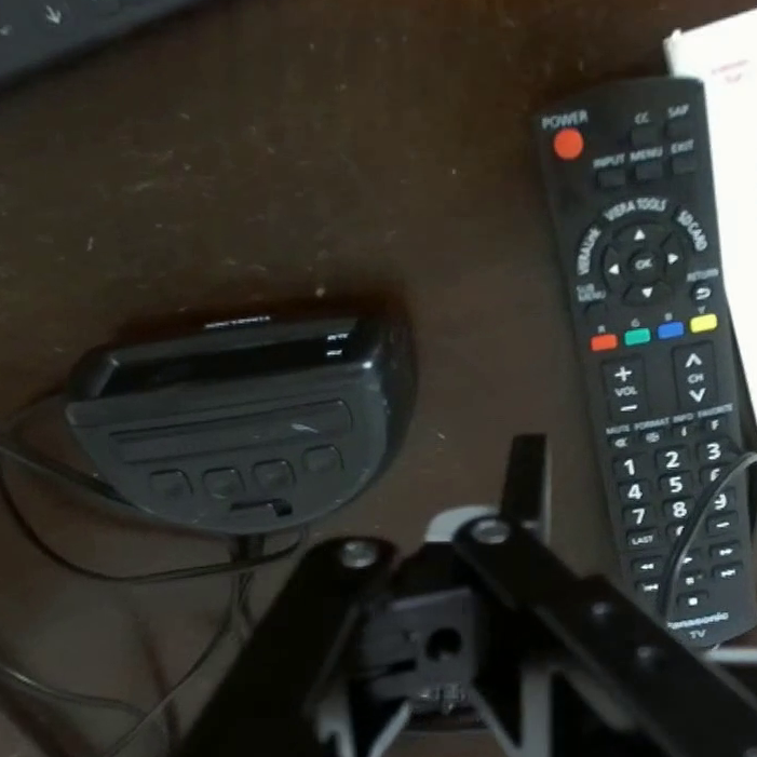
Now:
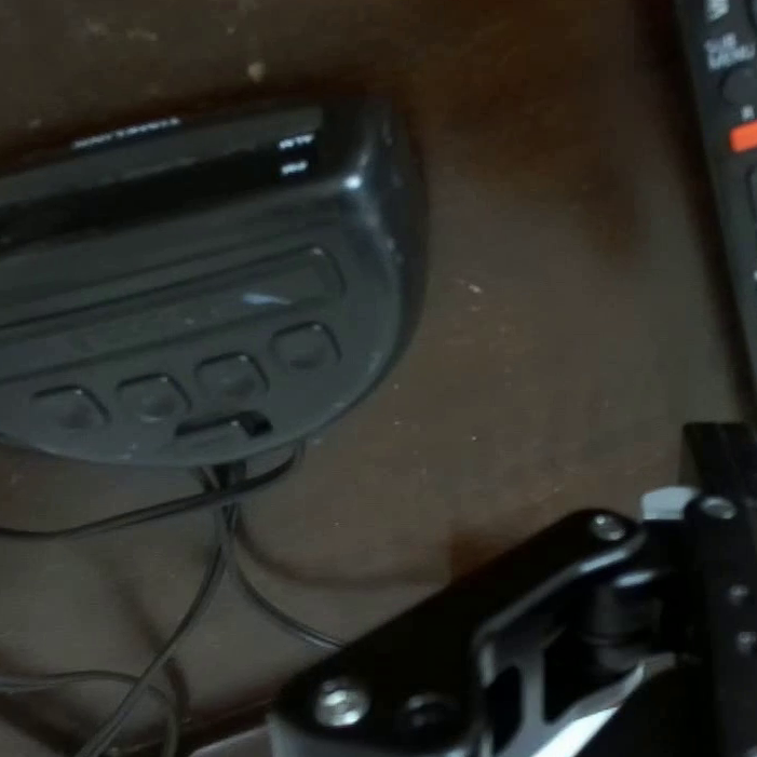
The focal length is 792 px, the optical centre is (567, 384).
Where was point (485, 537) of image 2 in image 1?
hidden
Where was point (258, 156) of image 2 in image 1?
[314, 343]
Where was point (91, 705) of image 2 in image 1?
[100, 733]
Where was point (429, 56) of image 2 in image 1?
[425, 292]
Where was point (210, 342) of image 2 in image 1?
[265, 451]
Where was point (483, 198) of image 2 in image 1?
[451, 377]
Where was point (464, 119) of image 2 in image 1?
[444, 329]
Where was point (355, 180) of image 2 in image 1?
[369, 363]
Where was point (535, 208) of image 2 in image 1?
[485, 387]
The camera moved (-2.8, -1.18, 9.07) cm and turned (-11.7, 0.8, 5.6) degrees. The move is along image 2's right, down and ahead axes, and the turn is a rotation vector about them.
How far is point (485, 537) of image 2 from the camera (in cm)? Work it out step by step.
In image 1: hidden, so can't triangulate
Depth by eye: about 25.1 cm
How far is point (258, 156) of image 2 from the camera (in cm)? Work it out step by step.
In image 1: (314, 343)
Lens distortion: small
Corrected for the turn = (314, 343) rotated by (11.7, -0.8, -5.6) degrees = (283, 203)
Shift in y = 203 - 156 = 47 px
Pixels from centre = 203 - 384 = -181 px
Depth = (focal length * move down - pixels from centre * move ahead) / shift = (792 * (-1.18) - (-181) * 9.07) / 47 = (-934.56 - (-1641.67)) / 47 = 707.11 / 47 = 15.0 cm
